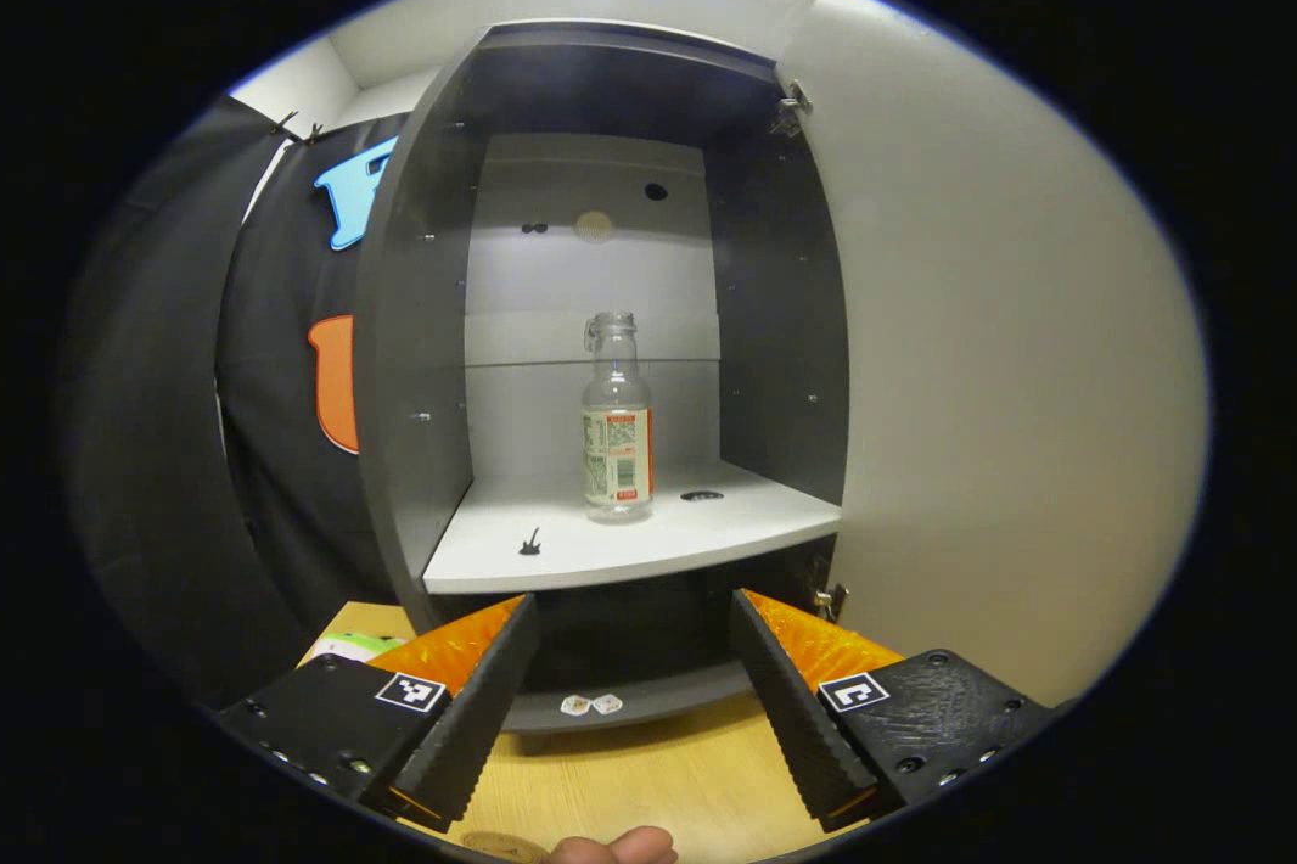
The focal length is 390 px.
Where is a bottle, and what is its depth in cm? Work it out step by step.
Location: (618, 415)
Endpoints: (583, 417), (651, 416)
Size in the image = √((651 − 583)² + (417 − 416)²) = 68 px
True size ≈ 5.4 cm
Depth = focal length × true size ÷ size in the image = 390 × 5.4 ÷ 68 = 31.0 cm
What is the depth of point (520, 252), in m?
0.436
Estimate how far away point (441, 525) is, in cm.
27.0
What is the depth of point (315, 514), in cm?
52.0
